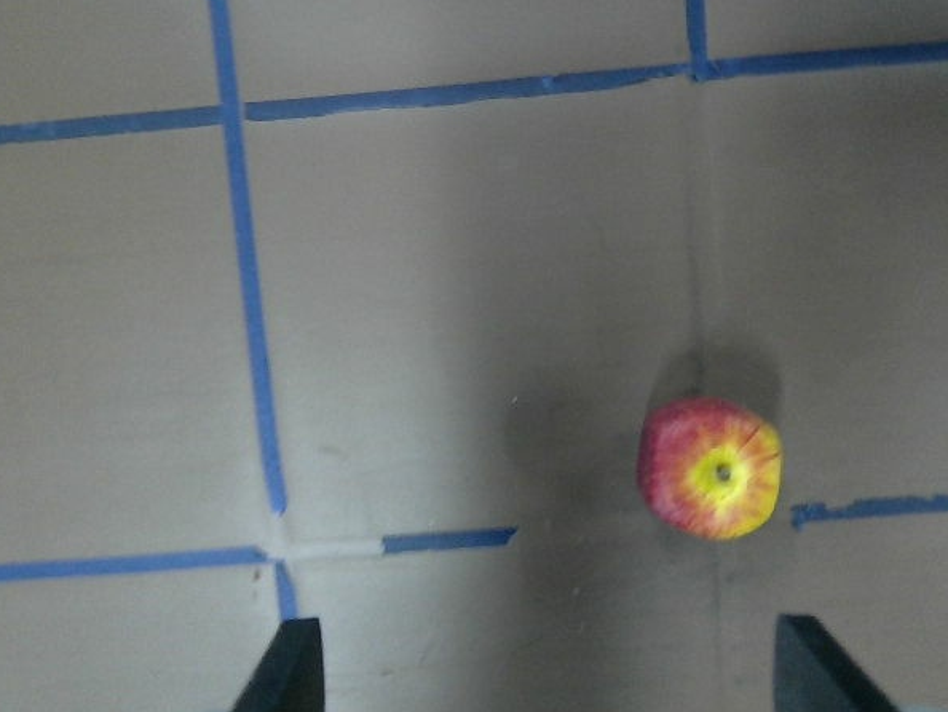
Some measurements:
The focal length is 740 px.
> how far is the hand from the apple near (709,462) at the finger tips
around 195 mm
